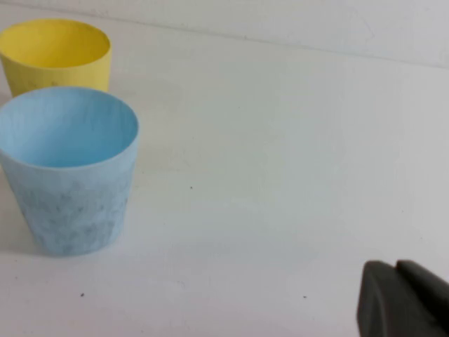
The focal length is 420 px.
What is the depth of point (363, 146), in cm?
43.1
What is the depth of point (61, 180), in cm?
21.7
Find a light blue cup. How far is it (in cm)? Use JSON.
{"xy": [67, 169], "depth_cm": 21.3}
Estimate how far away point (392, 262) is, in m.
0.323
